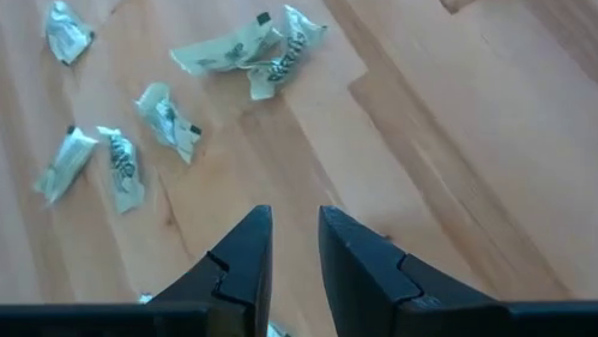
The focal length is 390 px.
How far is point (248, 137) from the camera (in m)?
0.211
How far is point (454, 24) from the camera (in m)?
0.178
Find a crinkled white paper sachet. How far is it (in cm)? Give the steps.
Position in the image: (74, 151)
Opposite edges: (46, 197), (84, 135)
Size in the image = sqrt((84 - 46)^2 + (197 - 135)^2) = 73 px
Real size: about 4.7 cm
Distance = focal length * real size / size in the image = 390 * 4.7 / 73 = 25.1 cm
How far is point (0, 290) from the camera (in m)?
0.270
